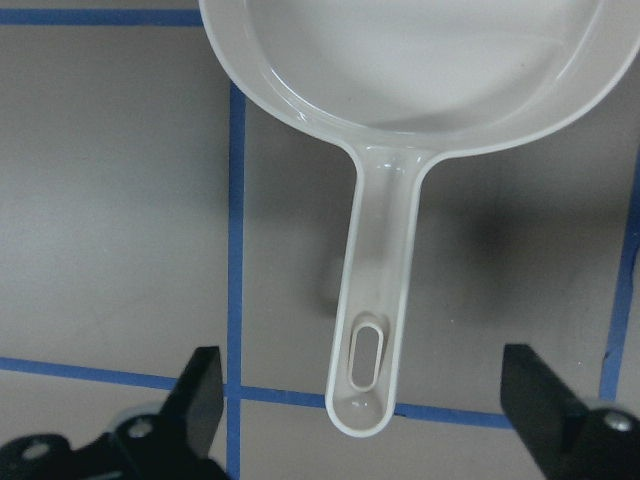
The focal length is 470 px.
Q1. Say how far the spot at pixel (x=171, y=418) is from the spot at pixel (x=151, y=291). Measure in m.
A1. Somewhere around 0.230 meters.

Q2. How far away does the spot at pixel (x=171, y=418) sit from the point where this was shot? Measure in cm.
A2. Approximately 10.1 centimeters.

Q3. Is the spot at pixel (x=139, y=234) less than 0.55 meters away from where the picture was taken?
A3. yes

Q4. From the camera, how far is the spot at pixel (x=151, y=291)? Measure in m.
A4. Roughly 0.315 meters from the viewpoint.

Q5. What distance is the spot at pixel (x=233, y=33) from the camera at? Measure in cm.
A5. Approximately 24.2 centimeters.

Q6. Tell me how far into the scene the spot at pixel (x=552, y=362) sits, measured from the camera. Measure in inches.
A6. 11.4 inches or so.

